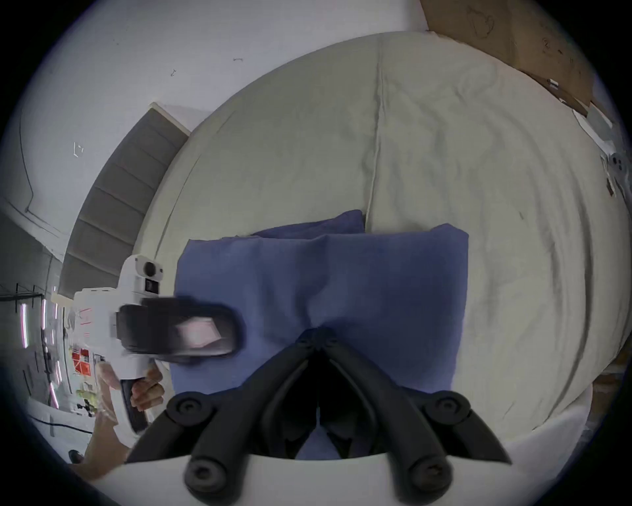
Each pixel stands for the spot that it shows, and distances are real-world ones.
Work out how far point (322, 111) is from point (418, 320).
29.0 cm
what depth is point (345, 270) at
12.1 cm
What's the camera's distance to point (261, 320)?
13.1 cm
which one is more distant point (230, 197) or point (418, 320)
point (230, 197)
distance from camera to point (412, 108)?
16.2 cm
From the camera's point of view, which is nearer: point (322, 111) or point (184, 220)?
point (322, 111)
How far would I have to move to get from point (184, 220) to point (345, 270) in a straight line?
34.7 cm
